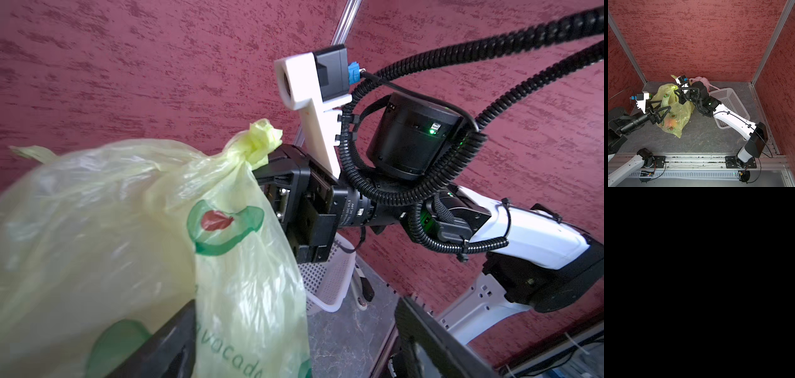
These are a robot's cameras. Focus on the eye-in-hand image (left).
<question>What lateral offset separates the knot at pixel (262, 144) from the gripper's fingertips in inches?</question>
<answer>left: 0.9 inches</answer>
<question>how far ahead of the gripper tips is the knot at pixel (262, 144) along its axis
Use inches.</question>
<answer>about 2.4 inches</answer>
